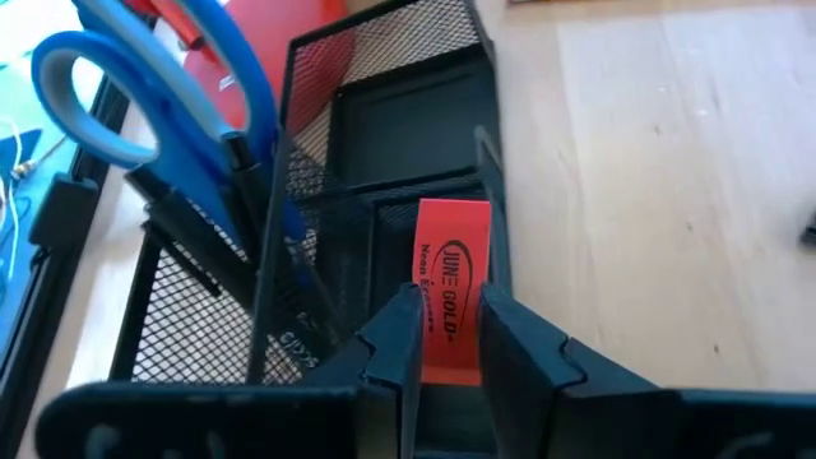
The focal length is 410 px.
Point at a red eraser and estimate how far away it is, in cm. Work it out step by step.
Location: (451, 287)
Edges: (441, 384), (455, 199)
Apparent size = sqrt((455 - 441)^2 + (384 - 199)^2) = 186 px
Actual size: about 4.8 cm
Depth = focal length * actual size / apparent size = 410 * 4.8 / 186 = 10.6 cm
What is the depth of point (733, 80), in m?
0.173
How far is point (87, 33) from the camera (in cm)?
12.1
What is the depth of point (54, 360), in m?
0.297
